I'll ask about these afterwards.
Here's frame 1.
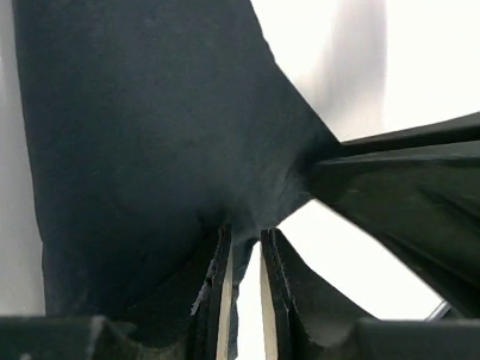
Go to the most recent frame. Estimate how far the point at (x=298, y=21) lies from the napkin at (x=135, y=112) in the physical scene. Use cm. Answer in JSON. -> {"result_cm": 7.2}
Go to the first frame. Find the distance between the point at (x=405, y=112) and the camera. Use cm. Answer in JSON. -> {"result_cm": 21.3}
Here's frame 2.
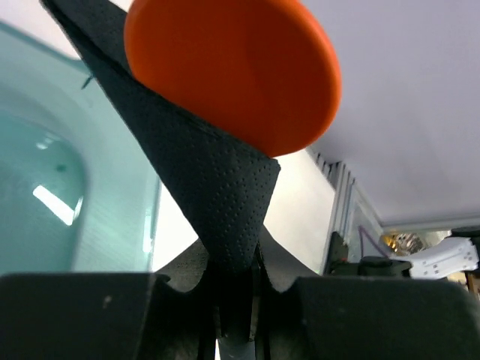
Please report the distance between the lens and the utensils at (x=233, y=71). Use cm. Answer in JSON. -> {"result_cm": 6.2}
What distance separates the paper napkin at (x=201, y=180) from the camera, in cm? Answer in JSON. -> {"result_cm": 7.4}
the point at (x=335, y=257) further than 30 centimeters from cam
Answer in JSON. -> {"result": true}
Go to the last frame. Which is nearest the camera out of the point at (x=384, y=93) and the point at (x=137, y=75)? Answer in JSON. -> {"result": "point at (x=137, y=75)"}
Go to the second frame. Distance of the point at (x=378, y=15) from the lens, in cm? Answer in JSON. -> {"result_cm": 50.6}
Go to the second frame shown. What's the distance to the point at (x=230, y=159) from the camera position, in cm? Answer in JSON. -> {"result_cm": 7.3}
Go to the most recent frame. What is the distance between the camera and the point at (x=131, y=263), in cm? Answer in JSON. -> {"result_cm": 31.3}
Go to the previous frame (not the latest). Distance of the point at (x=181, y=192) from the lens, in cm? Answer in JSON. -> {"result_cm": 12.8}
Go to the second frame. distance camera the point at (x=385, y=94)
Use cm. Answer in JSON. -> {"result_cm": 60.8}
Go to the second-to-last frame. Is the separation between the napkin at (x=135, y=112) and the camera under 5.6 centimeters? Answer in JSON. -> {"result": false}
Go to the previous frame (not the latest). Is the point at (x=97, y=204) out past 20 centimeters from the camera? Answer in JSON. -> {"result": false}
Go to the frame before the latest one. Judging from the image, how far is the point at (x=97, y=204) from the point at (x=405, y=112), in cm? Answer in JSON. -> {"result_cm": 15.4}
